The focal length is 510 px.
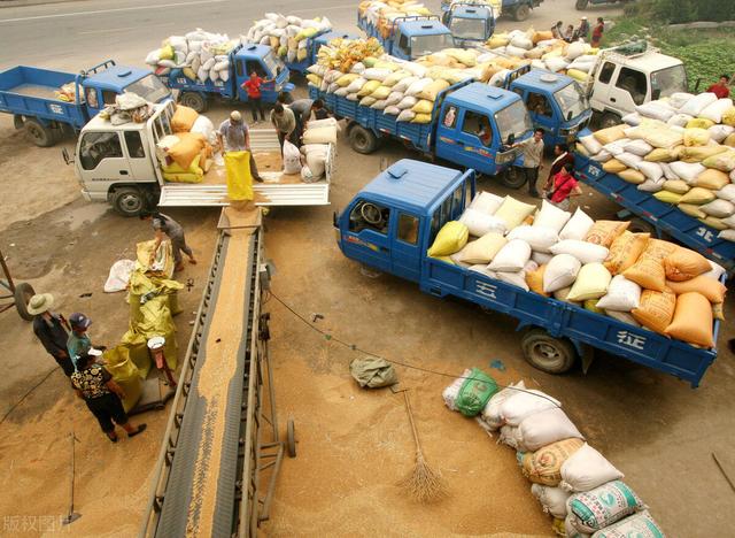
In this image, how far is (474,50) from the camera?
47.7 ft

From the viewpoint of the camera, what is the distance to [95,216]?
10.2 m

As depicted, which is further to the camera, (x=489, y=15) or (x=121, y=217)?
(x=489, y=15)

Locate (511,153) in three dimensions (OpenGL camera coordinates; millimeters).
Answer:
(2823, 2261, -9953)

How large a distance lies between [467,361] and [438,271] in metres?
1.31

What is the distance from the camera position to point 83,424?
626 cm

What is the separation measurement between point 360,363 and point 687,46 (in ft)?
60.5

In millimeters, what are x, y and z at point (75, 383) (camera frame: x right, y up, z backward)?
(-3146, -1230, -5469)

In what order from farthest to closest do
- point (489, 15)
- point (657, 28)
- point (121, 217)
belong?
point (657, 28), point (489, 15), point (121, 217)

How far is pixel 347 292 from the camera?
828 centimetres

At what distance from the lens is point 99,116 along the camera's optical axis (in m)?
9.30

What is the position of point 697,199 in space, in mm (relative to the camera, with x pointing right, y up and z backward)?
(4912, 1034, -7559)

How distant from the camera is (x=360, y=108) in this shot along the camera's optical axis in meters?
11.8

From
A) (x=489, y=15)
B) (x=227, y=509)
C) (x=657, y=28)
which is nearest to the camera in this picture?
(x=227, y=509)

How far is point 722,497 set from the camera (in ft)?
17.7

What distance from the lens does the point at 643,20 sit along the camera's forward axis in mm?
20828

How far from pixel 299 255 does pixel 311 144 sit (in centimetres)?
240

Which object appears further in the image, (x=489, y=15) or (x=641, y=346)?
(x=489, y=15)

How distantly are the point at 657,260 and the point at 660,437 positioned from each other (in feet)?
6.85

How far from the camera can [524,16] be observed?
75.0 ft

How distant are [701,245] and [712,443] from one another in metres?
3.26

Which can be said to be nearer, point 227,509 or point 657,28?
point 227,509

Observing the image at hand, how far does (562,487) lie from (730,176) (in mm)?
5552
